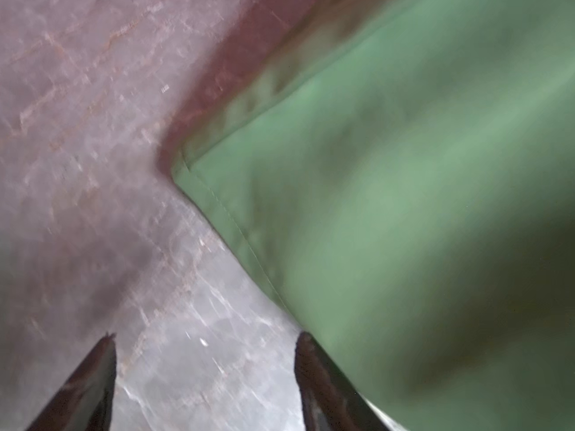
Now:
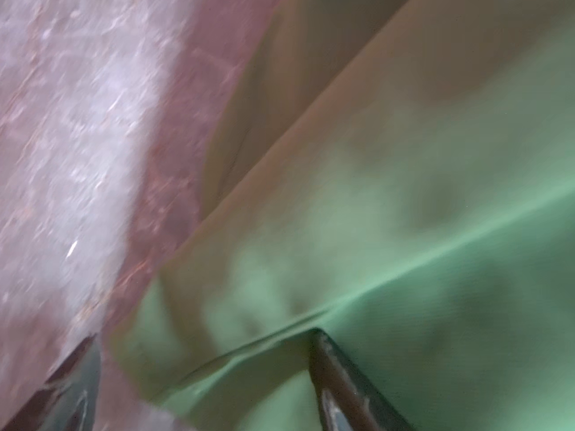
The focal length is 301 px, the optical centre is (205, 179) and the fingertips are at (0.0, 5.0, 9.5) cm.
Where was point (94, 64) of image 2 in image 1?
out of view
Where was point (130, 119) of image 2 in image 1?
[221, 35]
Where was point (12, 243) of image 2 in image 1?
[133, 73]
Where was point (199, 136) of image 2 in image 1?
[257, 58]
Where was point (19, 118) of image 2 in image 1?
[158, 11]
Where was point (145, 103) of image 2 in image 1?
[232, 30]
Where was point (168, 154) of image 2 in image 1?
[235, 61]
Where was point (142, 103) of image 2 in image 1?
[230, 30]
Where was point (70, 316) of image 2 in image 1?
[153, 122]
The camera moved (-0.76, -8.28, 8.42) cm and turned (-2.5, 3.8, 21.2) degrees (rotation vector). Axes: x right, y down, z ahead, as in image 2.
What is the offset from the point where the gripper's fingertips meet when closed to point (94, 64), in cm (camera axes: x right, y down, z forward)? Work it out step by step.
Match in image 1: out of view, so can't triangulate
Estimated depth ≈ 15.2 cm
Right of the camera ≈ -5.6 cm
Down from the camera ≈ -5.4 cm
From the fingertips = (right, down, depth) - fingertips = (-5.6, -5.4, 15.2) - (0.0, 5.0, 9.5) = (-5.6, -10.4, 5.7) cm
Would closing now pinch that exact spot? no
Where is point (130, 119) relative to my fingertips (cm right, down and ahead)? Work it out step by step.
Match in image 1: (221, 35)
Lens distortion: small, but non-square pixels can throw off triangulation
Estimated depth ≈ 14.5 cm
Right of the camera ≈ -3.6 cm
Down from the camera ≈ -2.7 cm
From the fingertips = (right, down, depth) - fingertips = (-3.6, -2.7, 14.5) - (0.0, 5.0, 9.5) = (-3.6, -7.7, 5.0) cm
Would closing now pinch that exact spot? no
